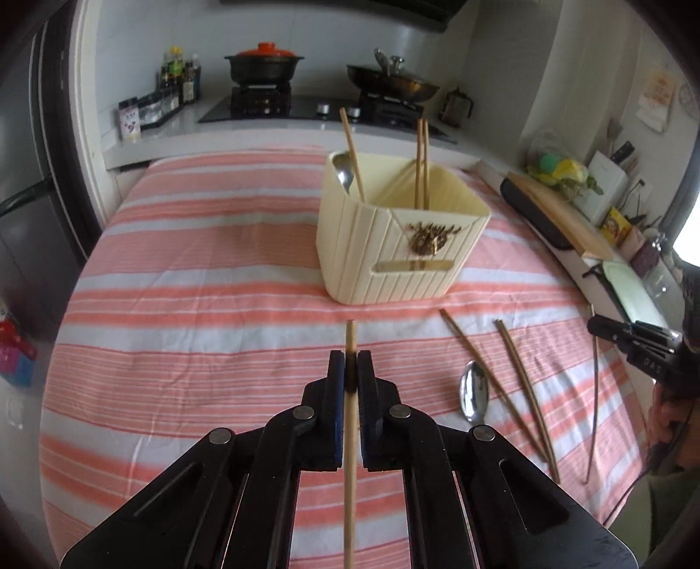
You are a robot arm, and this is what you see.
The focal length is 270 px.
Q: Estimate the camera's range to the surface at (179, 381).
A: about 20.0 cm
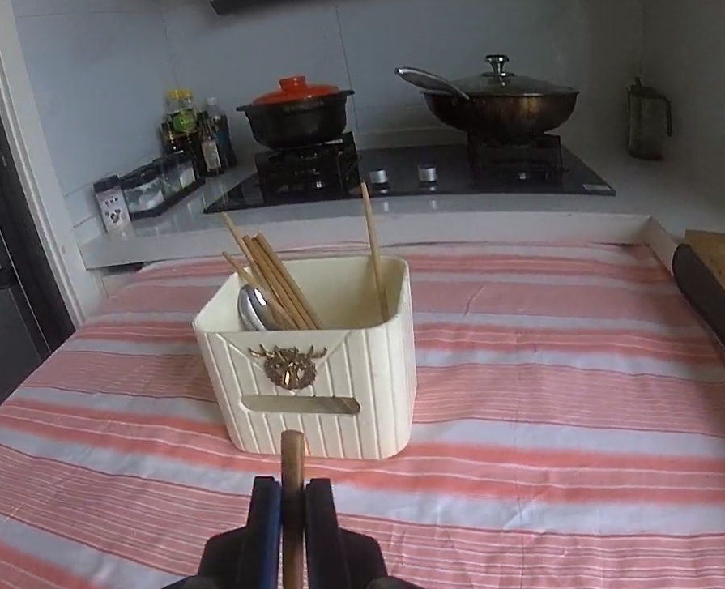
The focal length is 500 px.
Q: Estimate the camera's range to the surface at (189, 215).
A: about 91.6 cm
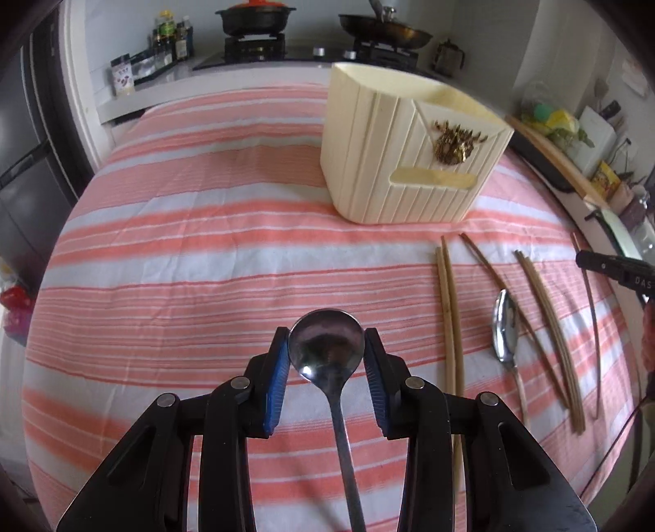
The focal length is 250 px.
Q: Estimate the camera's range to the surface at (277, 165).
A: about 26.5 cm
